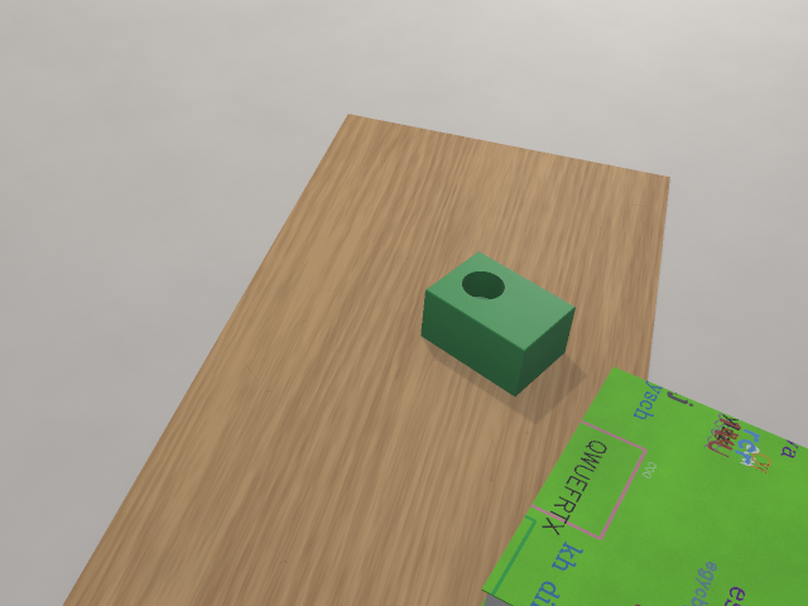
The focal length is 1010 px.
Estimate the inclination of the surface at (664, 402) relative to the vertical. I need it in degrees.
90

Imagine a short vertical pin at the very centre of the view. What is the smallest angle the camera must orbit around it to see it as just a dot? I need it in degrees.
48

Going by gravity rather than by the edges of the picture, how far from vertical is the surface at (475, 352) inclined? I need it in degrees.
0

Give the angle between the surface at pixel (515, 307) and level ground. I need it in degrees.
0

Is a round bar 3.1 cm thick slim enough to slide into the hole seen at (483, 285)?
nope

